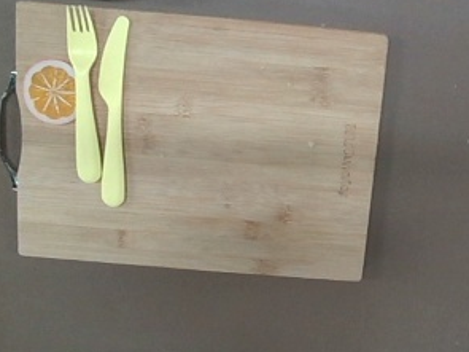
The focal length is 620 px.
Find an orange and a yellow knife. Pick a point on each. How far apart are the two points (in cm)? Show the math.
Orange: pixel (51, 99), depth ≈ 55.0 cm
Yellow knife: pixel (110, 72), depth ≈ 54.8 cm
Offset across the image ≈ 5.9 cm
Depth offset = 55.0 - 54.8 = 0.2 cm
Total distance = √(offset across the image² + depth offset²) = √(5.9² + 0.2²) = 5.9 cm
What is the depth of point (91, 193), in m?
0.573
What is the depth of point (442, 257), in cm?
61.1
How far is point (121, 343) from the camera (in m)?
0.617
